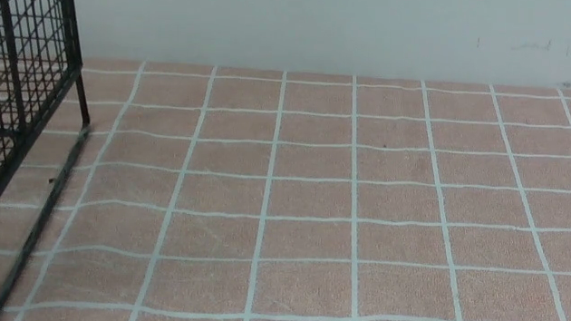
> Could you estimate how far the spot at 208,285 is from the camera, in cm?
38.8
> i need the depth for the spot at 43,29
I need it in cm.
46.0
> Roughly how far is the spot at 208,285 from the spot at 43,29 in the actual scene, in cm?
17.2
